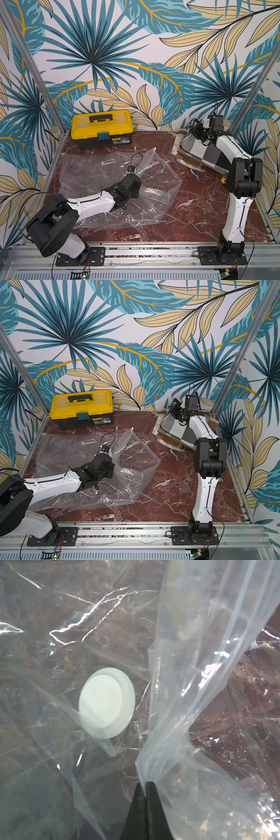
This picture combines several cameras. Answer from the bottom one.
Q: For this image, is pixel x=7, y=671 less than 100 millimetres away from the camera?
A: No.
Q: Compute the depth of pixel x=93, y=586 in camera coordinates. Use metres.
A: ~0.214 metres.
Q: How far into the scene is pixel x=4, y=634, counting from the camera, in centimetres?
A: ~19.1 centimetres.
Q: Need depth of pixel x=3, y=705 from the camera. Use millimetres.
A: ~166 millimetres.
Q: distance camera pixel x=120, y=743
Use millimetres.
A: ~155 millimetres.
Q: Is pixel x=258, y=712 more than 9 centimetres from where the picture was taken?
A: Yes.
